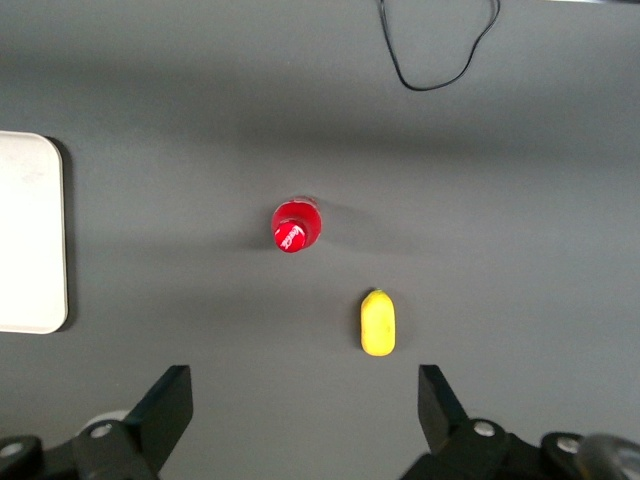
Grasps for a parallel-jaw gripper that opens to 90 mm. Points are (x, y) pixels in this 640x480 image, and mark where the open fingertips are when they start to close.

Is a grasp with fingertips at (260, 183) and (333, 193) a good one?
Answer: No

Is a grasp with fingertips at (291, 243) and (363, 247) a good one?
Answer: No

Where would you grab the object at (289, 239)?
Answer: [[256, 221], [328, 229]]

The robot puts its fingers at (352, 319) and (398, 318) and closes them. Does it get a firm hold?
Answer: Yes

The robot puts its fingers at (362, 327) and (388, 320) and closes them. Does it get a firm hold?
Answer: No

